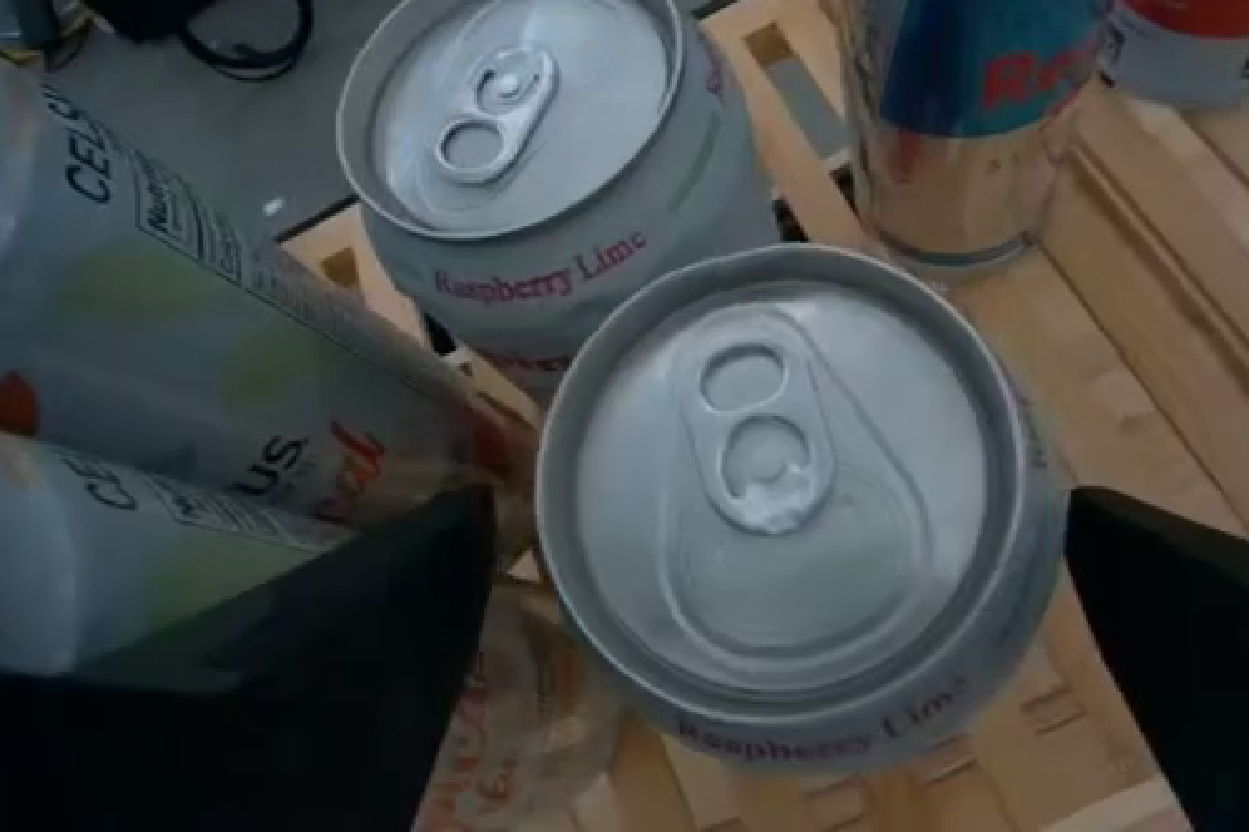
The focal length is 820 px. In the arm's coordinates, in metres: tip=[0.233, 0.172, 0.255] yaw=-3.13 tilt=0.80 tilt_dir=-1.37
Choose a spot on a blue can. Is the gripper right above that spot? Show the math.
Blue can: at (966, 3)
Going straight down, the gripper lands at: (799, 530)
Offset right in the picture ≈ 0.031 m
Offset up in the picture ≈ 0.082 m
Picture right, in the arm's axes = (cos(yaw), sin(yaw)) = (cos(-3.13), sin(-3.13)) = (-1.000, -0.012)
Picture up, in the arm's axes = (-sin(yaw), cos(yaw)) = (0.012, -1.000)
Move = offset right × picture right + offset up × picture up = 0.031 × (-1.000, -0.012) + 0.082 × (0.012, -1.000) = (-0.030, -0.082) m
New position = tip + move = (0.233, 0.172) + (-0.030, -0.082) = (0.203, 0.090) m
Length of the move = √((-0.030)² + (-0.082)²) = 0.087 m
Lined up (within 0.02 m)? 0.087 ≥ 0.02, so no
